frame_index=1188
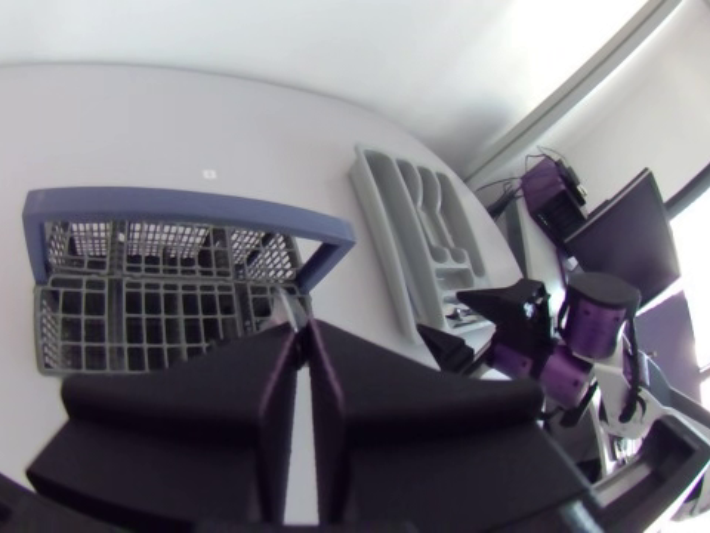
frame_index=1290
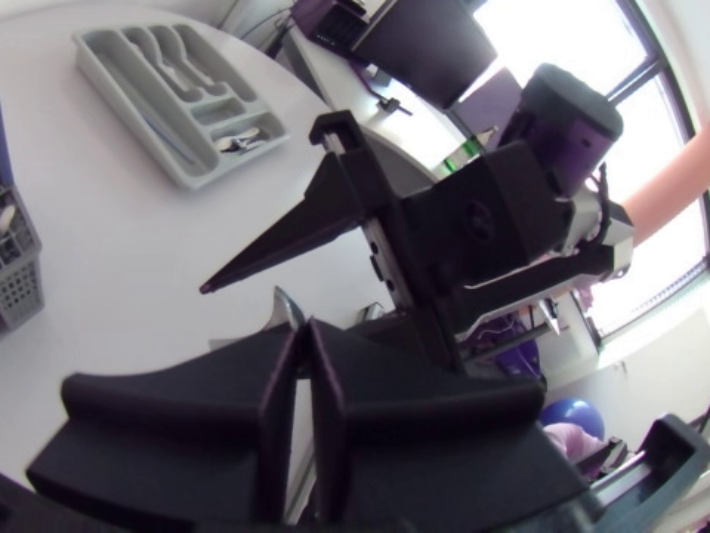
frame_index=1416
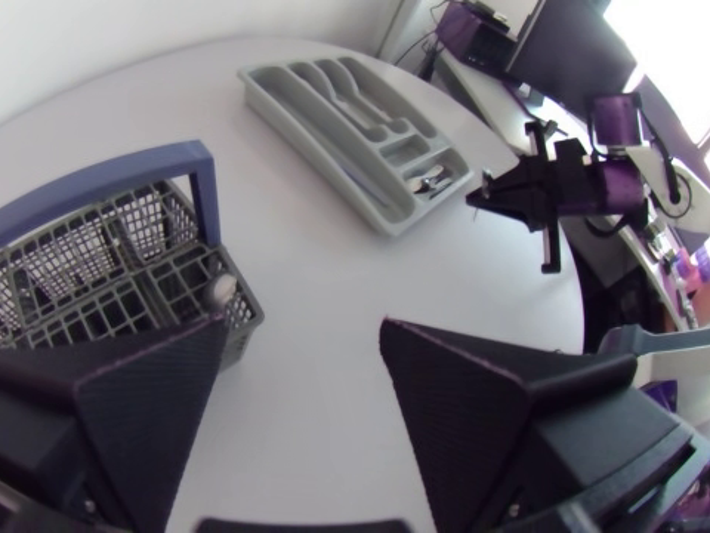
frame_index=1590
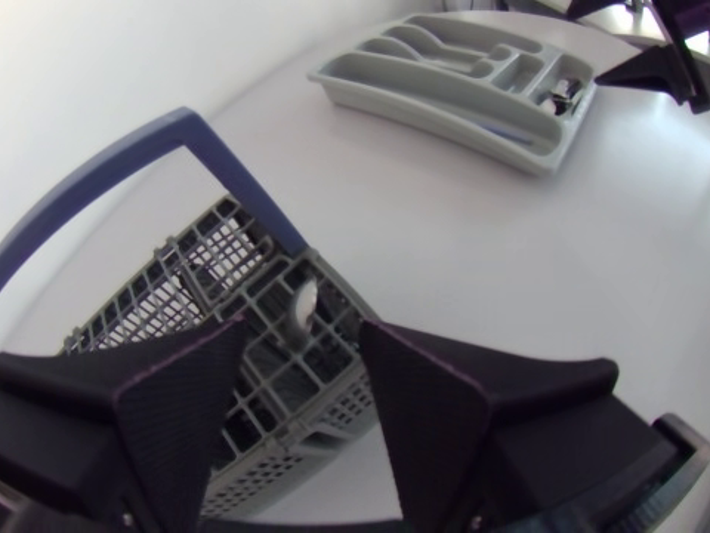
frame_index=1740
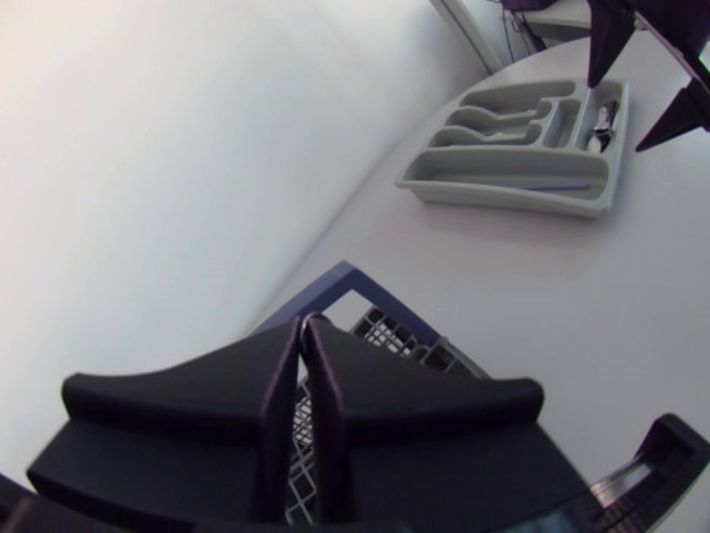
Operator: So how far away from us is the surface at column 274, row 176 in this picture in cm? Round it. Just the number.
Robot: 68
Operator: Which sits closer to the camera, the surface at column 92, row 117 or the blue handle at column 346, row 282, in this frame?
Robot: blue handle at column 346, row 282
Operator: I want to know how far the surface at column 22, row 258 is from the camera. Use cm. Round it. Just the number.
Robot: 39
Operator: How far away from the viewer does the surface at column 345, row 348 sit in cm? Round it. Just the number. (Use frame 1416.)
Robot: 35
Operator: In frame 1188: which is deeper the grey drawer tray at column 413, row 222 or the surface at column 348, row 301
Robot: grey drawer tray at column 413, row 222
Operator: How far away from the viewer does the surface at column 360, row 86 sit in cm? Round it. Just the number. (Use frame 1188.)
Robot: 75
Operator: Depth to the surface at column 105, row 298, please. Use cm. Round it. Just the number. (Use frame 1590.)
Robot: 36
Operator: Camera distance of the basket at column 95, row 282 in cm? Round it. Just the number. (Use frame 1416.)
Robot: 17
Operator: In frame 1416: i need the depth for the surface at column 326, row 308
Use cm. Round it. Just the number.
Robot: 37
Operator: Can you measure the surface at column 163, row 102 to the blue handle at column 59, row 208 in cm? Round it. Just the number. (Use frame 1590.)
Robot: 55
